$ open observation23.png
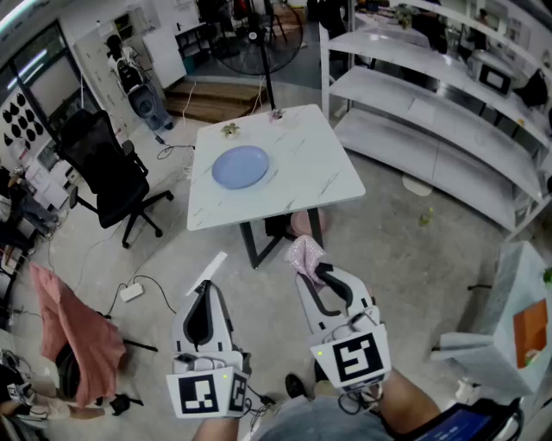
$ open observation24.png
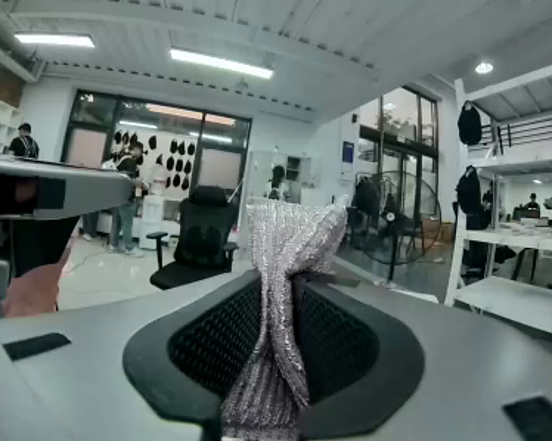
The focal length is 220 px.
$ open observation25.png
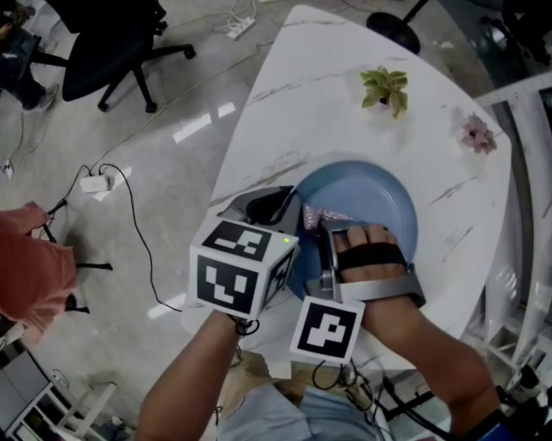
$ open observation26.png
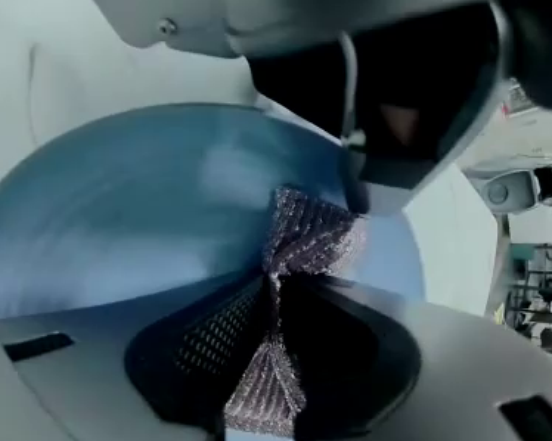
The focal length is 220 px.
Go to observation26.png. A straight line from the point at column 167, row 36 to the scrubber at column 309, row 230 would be 0.10 meters long.
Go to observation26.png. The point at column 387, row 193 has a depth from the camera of 0.09 meters.
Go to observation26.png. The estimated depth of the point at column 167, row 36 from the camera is 0.05 meters.
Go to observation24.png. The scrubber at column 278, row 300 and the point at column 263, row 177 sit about 3.72 meters from each other.
